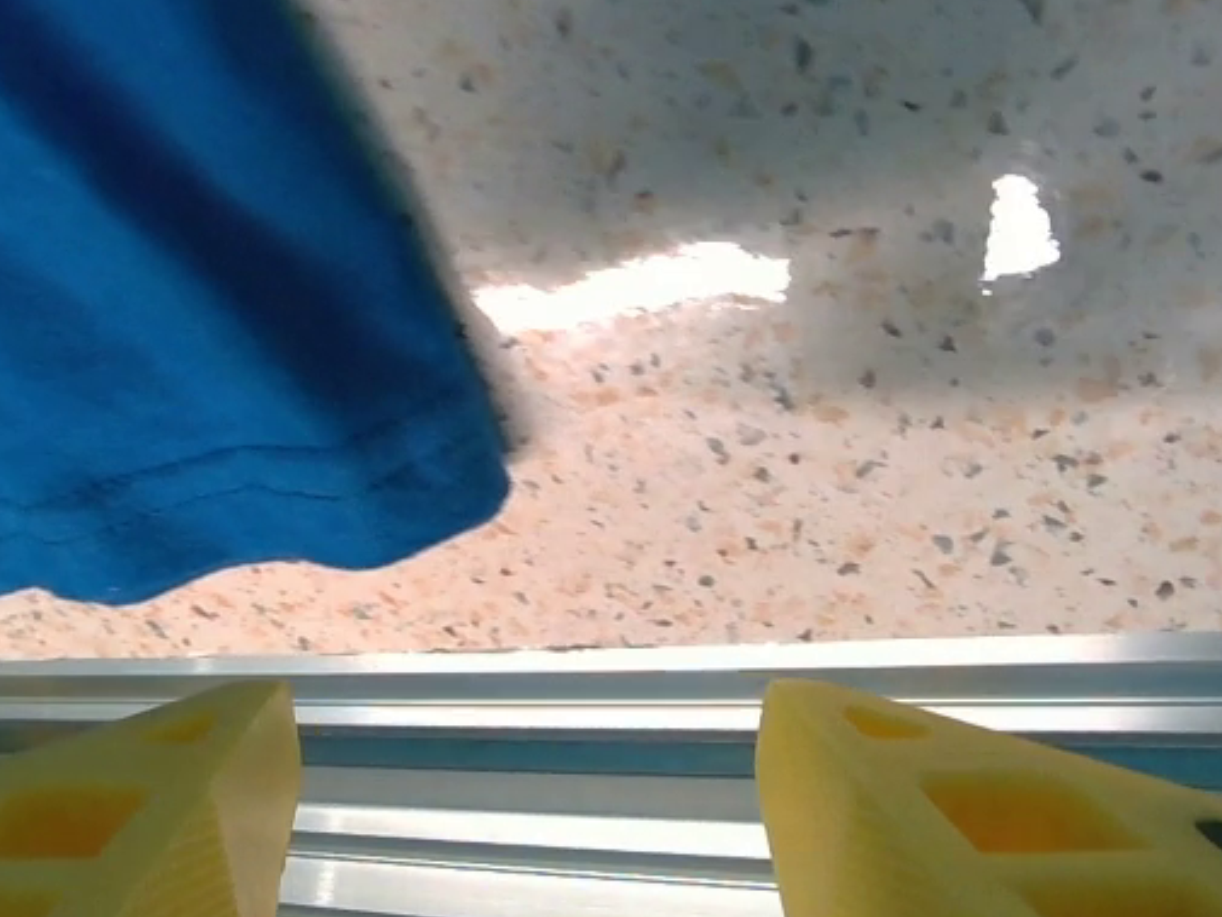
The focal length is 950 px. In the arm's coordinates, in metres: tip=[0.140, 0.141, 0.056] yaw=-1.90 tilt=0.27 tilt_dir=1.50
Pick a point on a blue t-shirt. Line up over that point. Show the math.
Blue t-shirt: pixel (98, 325)
Where the gripper would land: (612, 455)
Offset right in the picture ~ -0.075 m
Offset up in the picture ~ 0.015 m
Picture right, in the arm's axes = (cos(yaw), sin(yaw)) = (cos(-1.90), sin(-1.90)) = (-0.323, -0.946)
Picture up, in the arm's axes = (-sin(yaw), cos(yaw)) = (0.946, -0.323)
Move = offset right * picture right + offset up * picture up = -0.075 * (-0.323, -0.946) + 0.015 * (0.946, -0.323) = (0.038, 0.066) m
Target = tip + move = (0.140, 0.141) + (0.038, 0.066) = (0.178, 0.207) m
Length of the move = sqrt(0.038**2 + 0.066**2) = 0.076 m
Already lined up (within 0.02 m)? 0.076 >= 0.02, so no
